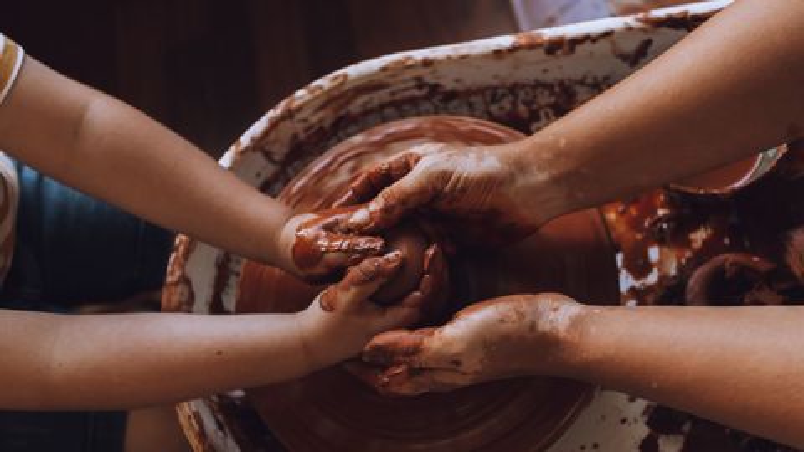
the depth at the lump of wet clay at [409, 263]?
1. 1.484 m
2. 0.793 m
2

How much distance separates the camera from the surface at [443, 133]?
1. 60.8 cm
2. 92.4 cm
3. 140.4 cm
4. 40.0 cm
2

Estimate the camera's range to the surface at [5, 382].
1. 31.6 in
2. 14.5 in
1

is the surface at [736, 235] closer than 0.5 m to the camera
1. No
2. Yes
1

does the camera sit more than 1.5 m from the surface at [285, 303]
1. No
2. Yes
1

